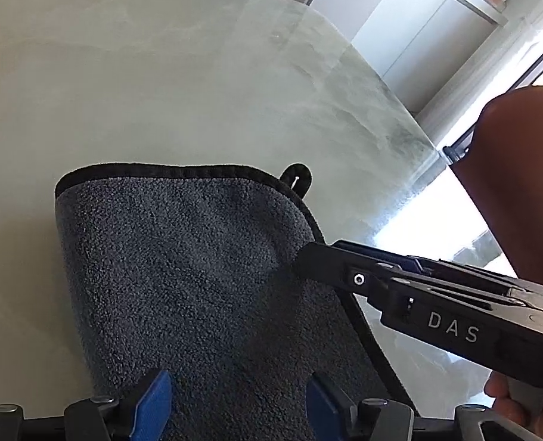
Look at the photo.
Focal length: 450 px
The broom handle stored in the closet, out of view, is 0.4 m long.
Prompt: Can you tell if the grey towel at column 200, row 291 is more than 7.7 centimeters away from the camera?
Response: Yes.

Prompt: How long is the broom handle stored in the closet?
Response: 0.4 m

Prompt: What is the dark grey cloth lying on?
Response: The dark grey cloth is lying on a pale, slightly shiny flat surface.

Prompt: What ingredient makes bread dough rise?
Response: Yeast

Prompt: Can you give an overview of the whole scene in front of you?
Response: A dark grey cloth with a black border and a hanging loop at one corner is spread on a pale, slightly reflective surface. A black, ridged cylindrical object extends over the cloth from the right, near a reddish-brown shape at the edge. Two blue fingertips of your gripper are visible at the bottom of the view.

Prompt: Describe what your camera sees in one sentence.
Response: A dark grey cloth with black edging and a small loop lies on a pale surface, with a black cylindrical object reaching in from the right and blue gripper fingertips at the bottom.

